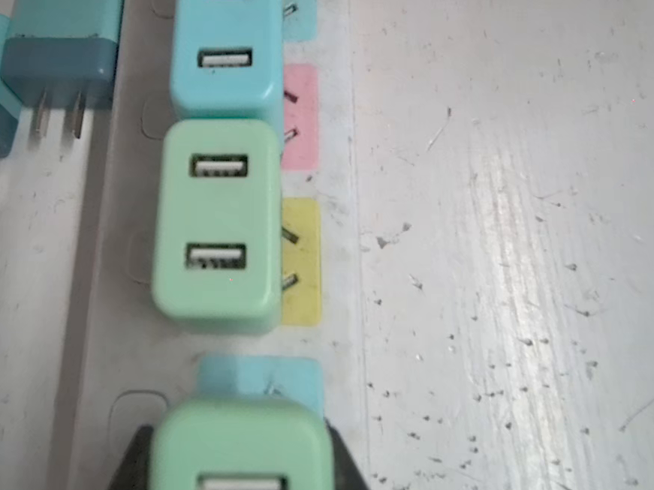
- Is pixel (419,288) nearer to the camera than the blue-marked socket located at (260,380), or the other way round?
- Should be the blue-marked socket located at (260,380).
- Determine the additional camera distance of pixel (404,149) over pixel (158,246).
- Pixel (404,149) sits 8.9cm further back.
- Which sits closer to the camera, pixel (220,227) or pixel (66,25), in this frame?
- I'd say pixel (220,227).
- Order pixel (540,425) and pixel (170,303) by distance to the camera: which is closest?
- Pixel (170,303) is closest.
